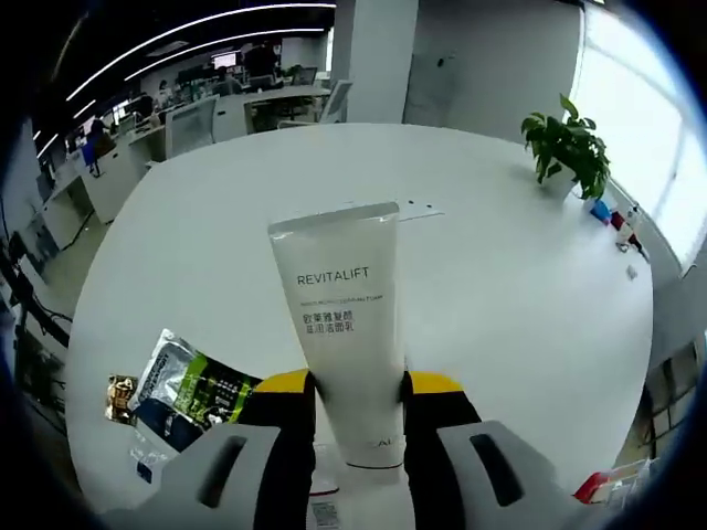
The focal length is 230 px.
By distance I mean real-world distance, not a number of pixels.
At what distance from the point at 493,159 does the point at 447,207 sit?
0.51m

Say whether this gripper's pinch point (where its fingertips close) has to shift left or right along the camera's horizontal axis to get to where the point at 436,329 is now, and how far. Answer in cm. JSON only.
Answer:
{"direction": "right", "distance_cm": 9.1}

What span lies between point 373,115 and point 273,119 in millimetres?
1645

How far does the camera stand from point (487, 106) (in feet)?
5.98

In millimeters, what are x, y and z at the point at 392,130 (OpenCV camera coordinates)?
(127, -486, 743)

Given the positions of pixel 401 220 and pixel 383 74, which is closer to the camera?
pixel 401 220

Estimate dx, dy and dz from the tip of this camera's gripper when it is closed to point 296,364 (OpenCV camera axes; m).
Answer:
(-0.057, 0.047, 0.083)

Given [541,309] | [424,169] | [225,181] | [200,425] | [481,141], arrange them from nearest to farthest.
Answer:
[200,425] → [541,309] → [225,181] → [424,169] → [481,141]

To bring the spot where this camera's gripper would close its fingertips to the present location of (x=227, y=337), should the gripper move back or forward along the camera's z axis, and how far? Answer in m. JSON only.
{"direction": "forward", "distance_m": 0.092}

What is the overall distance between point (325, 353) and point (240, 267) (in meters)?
0.23

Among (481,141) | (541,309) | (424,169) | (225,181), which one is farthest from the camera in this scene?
(481,141)

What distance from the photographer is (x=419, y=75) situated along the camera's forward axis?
2.39 metres

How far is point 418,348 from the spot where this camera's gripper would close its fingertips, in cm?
12.8

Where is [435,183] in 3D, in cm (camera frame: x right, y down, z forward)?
(17.2, -17.8, 47.4)

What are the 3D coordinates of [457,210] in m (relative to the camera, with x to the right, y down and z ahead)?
(0.191, -0.104, 0.409)

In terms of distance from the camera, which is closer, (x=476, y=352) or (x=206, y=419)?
(x=206, y=419)

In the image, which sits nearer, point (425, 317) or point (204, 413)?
point (204, 413)

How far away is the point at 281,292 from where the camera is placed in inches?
10.36

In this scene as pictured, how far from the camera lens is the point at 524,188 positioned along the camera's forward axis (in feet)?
1.83

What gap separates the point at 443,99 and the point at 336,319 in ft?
10.64

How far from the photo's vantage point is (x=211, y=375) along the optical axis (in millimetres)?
180

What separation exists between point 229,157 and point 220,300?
49.4 cm

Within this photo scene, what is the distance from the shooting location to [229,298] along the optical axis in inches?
9.80

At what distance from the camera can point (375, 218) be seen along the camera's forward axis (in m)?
0.09

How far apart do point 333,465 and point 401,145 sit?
742 mm

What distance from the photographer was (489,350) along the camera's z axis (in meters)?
0.23

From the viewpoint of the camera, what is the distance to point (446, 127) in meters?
2.46
